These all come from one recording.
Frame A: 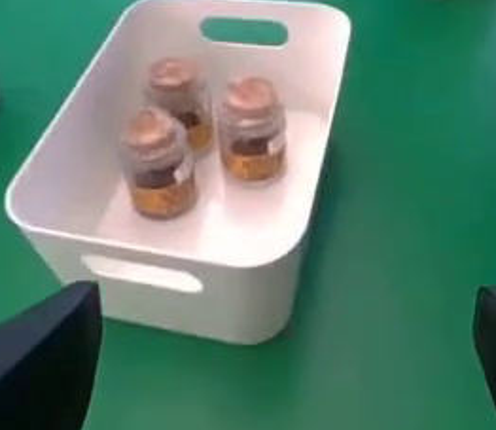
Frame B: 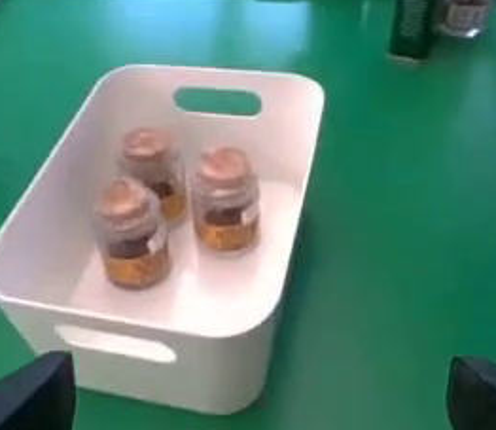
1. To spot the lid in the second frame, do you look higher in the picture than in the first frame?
no
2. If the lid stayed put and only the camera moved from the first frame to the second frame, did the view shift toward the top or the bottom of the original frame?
the top
